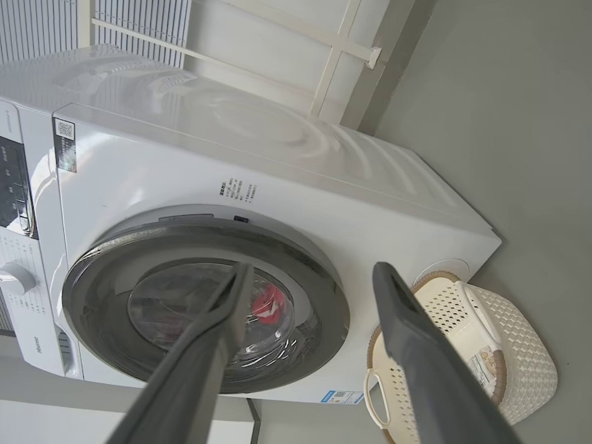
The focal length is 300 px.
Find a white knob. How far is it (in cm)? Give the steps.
Location: (15, 278)
Endpoints: (5, 264), (25, 292)
Apparent span = sqrt((25 - 5)^2 + (292 - 264)^2) = 34 px
Physical span: about 5.5 cm
Depth = focal length * physical span / apparent span = 300 * 5.5 / 34 = 48.5 cm
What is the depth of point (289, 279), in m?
0.485
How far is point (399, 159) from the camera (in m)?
0.713
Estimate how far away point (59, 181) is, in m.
0.390
